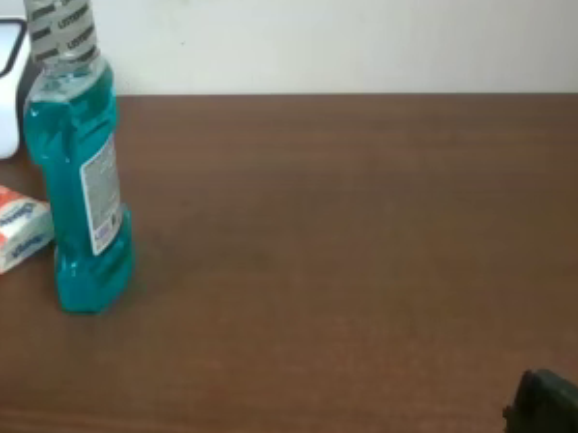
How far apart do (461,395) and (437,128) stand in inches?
11.71

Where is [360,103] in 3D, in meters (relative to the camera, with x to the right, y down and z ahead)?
(0.066, -0.108, 0.606)

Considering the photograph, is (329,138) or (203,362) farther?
(329,138)

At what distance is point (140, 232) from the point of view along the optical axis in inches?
16.54

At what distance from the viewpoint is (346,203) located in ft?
1.499

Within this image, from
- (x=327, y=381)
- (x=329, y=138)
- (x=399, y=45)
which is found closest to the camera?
(x=327, y=381)

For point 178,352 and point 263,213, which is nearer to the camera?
point 178,352

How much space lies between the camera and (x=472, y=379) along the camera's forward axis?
0.326 metres

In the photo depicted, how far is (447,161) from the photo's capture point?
0.512 metres

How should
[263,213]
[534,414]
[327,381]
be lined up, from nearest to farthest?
[534,414]
[327,381]
[263,213]

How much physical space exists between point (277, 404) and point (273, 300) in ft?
0.241

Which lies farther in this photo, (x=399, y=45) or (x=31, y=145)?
(x=399, y=45)

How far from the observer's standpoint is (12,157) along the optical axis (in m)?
0.504

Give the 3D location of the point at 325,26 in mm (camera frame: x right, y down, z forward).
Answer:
(33, -181, 595)

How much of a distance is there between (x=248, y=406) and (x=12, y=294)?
16.3 centimetres

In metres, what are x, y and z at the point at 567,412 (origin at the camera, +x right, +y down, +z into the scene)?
(0.035, 0.025, 0.088)

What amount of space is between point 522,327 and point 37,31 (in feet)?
0.961

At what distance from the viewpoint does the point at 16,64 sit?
494 mm

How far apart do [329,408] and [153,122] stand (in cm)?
34.3

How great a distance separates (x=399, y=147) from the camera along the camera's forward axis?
0.530 metres

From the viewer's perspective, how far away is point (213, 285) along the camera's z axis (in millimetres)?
378

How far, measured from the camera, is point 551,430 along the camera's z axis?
0.301ft

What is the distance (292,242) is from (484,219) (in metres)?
0.132
